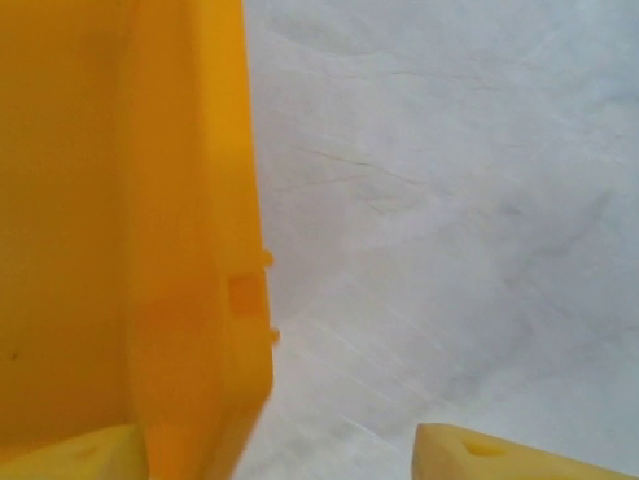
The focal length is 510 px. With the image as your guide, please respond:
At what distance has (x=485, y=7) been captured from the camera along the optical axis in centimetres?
25.8

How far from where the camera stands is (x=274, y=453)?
163 millimetres

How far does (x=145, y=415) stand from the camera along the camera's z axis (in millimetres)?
133

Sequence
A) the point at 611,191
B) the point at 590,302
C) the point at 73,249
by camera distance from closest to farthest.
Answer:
the point at 73,249 < the point at 590,302 < the point at 611,191

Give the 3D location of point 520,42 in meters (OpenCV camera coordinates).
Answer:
(0.100, -0.099, 0.266)

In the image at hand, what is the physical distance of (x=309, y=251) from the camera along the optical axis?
0.184m

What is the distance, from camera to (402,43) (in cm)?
22.6

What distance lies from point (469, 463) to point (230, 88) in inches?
2.84

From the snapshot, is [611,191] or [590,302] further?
[611,191]

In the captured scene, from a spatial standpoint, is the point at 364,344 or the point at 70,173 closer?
the point at 70,173

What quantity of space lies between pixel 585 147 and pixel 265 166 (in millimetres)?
183

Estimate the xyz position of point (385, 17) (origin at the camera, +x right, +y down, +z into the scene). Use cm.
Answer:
(2.8, -9.5, 22.4)

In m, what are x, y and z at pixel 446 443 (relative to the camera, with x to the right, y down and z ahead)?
(0.020, 0.032, 0.081)

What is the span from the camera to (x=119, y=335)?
0.477 feet

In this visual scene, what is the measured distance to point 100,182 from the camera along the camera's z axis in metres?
0.151

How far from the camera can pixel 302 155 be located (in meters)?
0.190

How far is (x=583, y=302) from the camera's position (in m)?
0.252

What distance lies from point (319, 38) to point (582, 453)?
0.213 metres

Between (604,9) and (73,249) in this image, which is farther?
(604,9)

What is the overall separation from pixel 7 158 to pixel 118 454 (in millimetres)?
104

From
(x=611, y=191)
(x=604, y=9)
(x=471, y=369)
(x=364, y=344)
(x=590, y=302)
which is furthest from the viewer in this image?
(x=604, y=9)

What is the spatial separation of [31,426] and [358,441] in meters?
0.106

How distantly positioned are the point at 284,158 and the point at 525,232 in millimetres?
123
